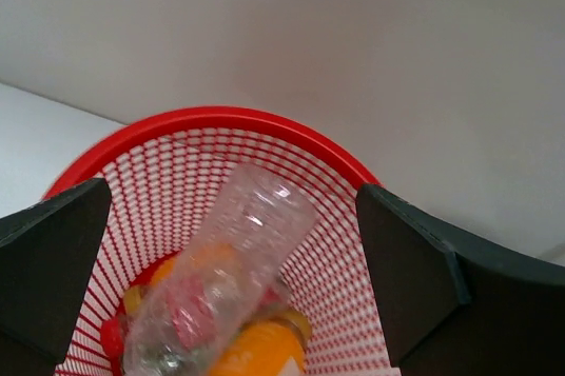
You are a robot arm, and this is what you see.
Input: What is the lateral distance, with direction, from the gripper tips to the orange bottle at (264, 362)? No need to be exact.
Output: 0.02m to the right
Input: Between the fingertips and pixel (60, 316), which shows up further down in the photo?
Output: pixel (60, 316)
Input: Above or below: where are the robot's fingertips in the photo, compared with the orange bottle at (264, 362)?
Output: above
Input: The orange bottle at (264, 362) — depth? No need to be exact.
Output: 0.32m
